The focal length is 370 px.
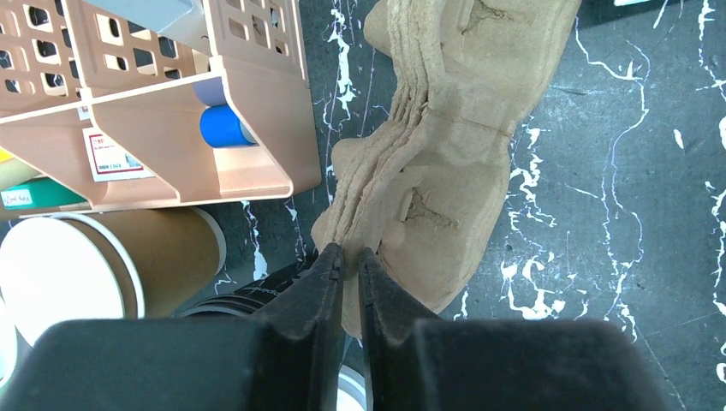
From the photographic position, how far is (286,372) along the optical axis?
0.043 meters

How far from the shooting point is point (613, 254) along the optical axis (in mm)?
204

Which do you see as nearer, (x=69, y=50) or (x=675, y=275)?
(x=675, y=275)

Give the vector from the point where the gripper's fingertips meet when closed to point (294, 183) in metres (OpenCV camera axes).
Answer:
(-0.033, -0.032, 0.064)

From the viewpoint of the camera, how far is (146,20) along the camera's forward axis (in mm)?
143

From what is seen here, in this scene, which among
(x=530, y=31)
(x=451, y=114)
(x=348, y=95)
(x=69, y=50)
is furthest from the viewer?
(x=69, y=50)

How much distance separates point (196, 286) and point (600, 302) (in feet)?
0.832

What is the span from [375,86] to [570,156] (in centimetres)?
11.8

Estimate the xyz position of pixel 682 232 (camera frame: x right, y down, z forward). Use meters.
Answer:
(0.172, 0.012, 0.192)

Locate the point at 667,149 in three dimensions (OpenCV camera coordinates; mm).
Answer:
(159, -31, 187)

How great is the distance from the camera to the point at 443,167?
210mm

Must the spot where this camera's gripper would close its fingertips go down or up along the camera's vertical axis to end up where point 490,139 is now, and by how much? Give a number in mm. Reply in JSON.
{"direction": "up", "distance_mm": 50}

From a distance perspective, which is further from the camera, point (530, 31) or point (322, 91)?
point (322, 91)

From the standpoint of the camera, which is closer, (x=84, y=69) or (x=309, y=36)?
(x=84, y=69)

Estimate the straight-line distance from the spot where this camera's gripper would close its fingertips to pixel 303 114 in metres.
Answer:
0.114

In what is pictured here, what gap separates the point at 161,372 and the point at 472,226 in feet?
0.624

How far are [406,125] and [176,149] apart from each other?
16.1cm

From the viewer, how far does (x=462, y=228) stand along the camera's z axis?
20.5 centimetres

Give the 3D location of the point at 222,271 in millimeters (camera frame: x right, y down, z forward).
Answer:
(-106, 49, 291)

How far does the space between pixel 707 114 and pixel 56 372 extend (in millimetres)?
254

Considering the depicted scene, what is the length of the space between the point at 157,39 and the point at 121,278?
15.1cm

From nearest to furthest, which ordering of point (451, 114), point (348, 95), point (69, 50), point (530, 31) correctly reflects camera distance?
1. point (451, 114)
2. point (530, 31)
3. point (348, 95)
4. point (69, 50)

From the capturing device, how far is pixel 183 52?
250 mm

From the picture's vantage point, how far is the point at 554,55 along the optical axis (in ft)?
0.589

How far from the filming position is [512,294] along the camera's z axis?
226 mm

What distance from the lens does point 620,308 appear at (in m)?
0.209

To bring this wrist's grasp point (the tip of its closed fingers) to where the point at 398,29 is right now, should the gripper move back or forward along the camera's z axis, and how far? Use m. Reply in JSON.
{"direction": "back", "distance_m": 0.020}
